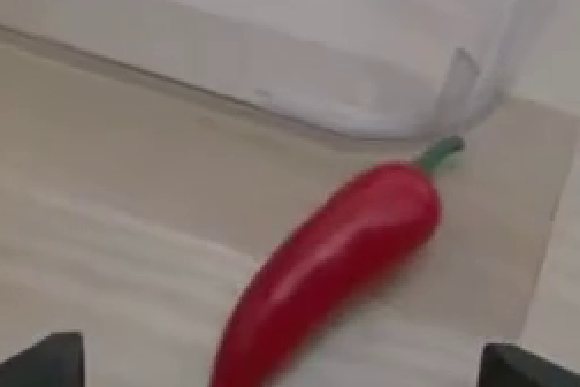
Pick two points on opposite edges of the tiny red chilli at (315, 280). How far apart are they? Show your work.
Physical size: about 6.6 cm
Endpoints: (210, 383), (459, 140)
Size in the image = sqrt((459 - 210)^2 + (383 - 140)^2) = 348 px
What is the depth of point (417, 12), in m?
0.155
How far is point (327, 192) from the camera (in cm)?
14.2
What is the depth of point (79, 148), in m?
0.152
